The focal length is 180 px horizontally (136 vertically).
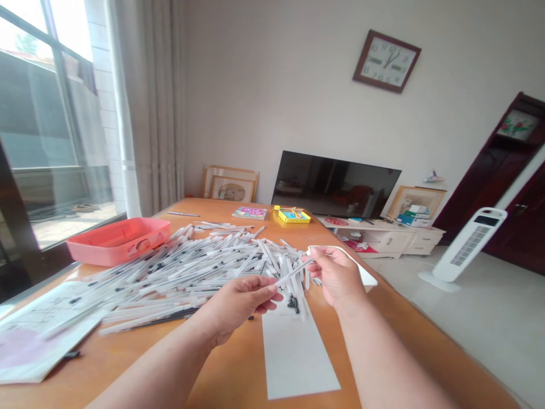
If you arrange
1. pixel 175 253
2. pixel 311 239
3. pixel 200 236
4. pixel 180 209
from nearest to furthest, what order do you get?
pixel 175 253 < pixel 200 236 < pixel 311 239 < pixel 180 209

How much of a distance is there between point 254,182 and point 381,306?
1.625 meters

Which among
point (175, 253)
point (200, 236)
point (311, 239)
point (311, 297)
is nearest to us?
point (311, 297)

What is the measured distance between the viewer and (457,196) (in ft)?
8.687

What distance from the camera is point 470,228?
152.3 cm

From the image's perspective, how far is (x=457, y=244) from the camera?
5.329ft

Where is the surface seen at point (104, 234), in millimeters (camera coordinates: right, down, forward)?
(-487, 116, 555)

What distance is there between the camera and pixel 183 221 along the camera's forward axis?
799 mm

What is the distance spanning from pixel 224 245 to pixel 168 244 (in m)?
0.165

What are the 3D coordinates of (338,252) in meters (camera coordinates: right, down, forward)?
(0.131, 0.127, 0.348)

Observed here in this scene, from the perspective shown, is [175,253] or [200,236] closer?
[175,253]

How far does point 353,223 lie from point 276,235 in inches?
56.47

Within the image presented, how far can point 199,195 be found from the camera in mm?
1965

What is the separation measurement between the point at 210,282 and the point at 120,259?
242mm

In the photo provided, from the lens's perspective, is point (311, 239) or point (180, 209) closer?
point (311, 239)

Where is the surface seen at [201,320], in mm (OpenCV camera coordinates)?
(-88, 192, 225)

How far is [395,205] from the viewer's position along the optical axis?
2.325 m

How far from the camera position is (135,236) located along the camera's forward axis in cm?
61.9

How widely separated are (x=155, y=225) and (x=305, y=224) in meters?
0.645

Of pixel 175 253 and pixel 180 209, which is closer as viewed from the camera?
pixel 175 253

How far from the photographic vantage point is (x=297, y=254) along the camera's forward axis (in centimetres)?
54.9

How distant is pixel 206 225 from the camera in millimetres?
775

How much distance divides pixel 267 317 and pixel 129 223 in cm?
58.4
